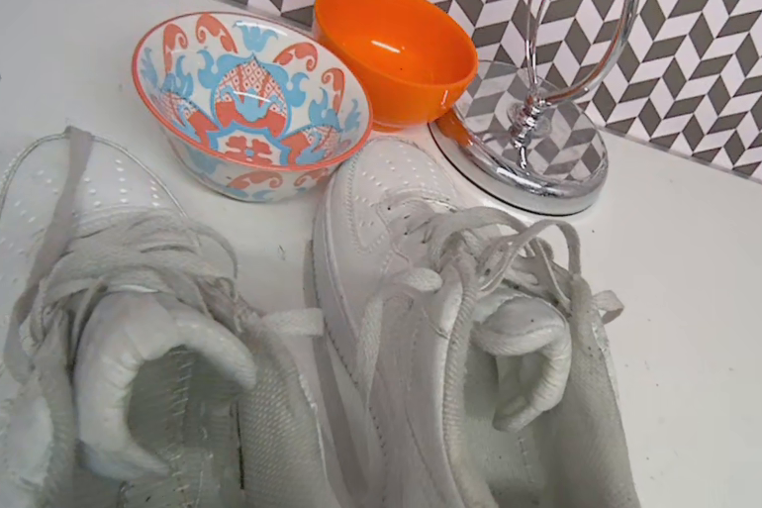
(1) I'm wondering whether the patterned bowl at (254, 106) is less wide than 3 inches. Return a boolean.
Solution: False
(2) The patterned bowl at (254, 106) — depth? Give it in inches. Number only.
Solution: 16.1
